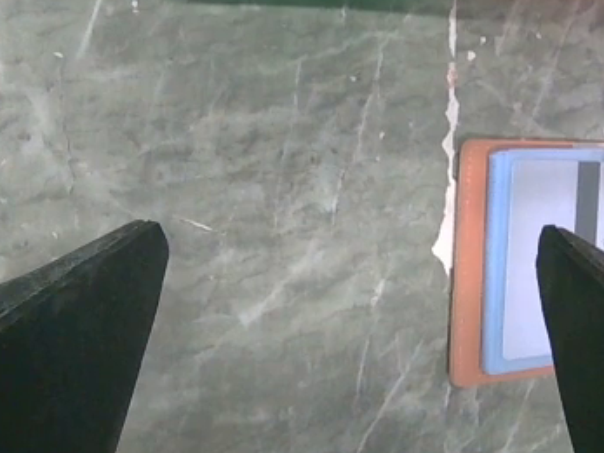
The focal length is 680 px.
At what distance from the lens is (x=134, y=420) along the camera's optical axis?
0.255 meters

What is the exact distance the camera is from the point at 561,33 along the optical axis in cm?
28.6

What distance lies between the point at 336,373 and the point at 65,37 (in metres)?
0.159

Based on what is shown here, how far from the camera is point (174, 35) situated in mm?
237

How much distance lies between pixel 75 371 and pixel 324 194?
0.159m

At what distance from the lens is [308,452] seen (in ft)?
0.914

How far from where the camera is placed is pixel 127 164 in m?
0.239

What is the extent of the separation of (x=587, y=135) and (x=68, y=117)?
0.218 metres

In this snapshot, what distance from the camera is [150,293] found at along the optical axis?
147 mm

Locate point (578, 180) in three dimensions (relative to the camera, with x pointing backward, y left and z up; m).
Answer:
(-0.289, -0.122, 0.020)

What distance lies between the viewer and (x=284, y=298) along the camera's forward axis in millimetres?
265

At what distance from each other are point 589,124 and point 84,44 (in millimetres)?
215

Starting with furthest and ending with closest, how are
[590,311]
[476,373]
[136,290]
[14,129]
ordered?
[476,373] → [14,129] → [136,290] → [590,311]

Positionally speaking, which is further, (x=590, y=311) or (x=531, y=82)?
(x=531, y=82)

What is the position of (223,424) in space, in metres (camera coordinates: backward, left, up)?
(-0.266, 0.028, -0.073)

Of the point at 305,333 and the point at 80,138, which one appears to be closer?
the point at 80,138

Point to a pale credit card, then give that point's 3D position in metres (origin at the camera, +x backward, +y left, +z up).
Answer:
[524, 304], at (-0.289, -0.096, -0.033)

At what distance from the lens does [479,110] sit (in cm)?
27.9
